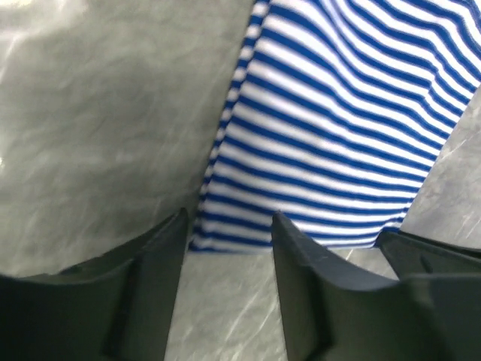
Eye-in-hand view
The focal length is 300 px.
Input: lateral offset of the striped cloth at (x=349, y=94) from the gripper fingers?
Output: 6.7 cm right
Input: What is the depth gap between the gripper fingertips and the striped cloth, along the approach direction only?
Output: 6.2 cm
